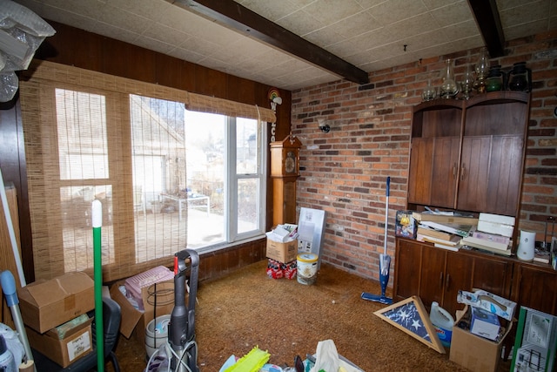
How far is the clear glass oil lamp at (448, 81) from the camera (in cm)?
230.1
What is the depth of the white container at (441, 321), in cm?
210.2
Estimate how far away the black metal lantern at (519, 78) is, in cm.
195.5
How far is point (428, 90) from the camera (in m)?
2.410
